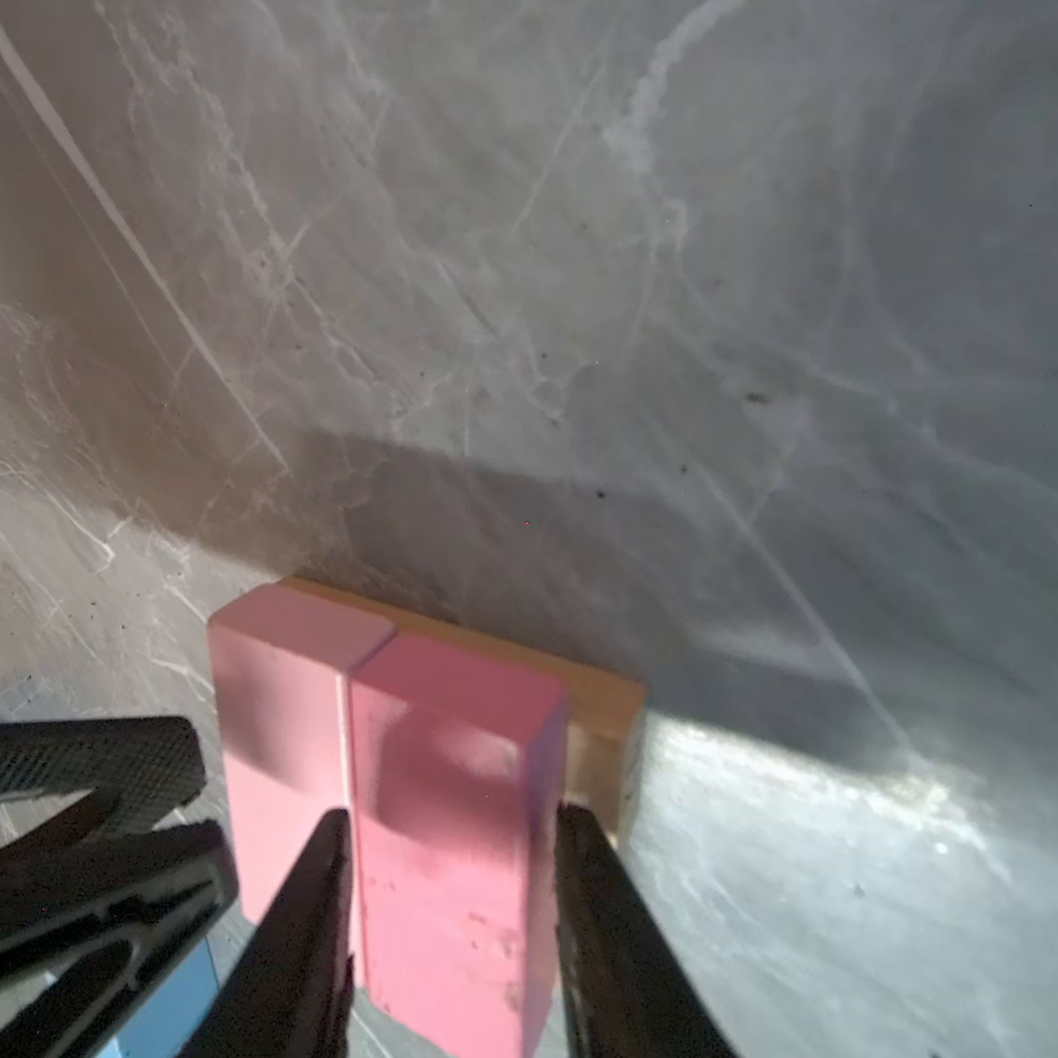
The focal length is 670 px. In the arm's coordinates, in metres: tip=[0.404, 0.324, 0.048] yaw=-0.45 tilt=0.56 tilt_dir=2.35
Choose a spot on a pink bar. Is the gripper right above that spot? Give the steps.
Pink bar: pixel (454, 717)
Going straight down, the gripper lands at: (451, 841)
Offset right in the picture ≈ 0.001 m
Offset up in the picture ≈ 0.019 m
Picture right, in the arm's axes = (cos(yaw), sin(yaw)) = (cos(-0.45), sin(-0.45)) = (0.900, -0.435)
Picture up, in the arm's axes = (-sin(yaw), cos(yaw)) = (0.435, 0.900)
Move = offset right * picture right + offset up * picture up = 0.001 * (0.900, -0.435) + 0.019 * (0.435, 0.900) = (0.009, 0.017) m
New position = tip + move = (0.404, 0.324) + (0.009, 0.017) = (0.413, 0.341) m
Length of the move = sqrt(0.009^2 + 0.017^2) = 0.019 m
Lined up (within 0.02 m)? 0.019 < 0.02, so yes
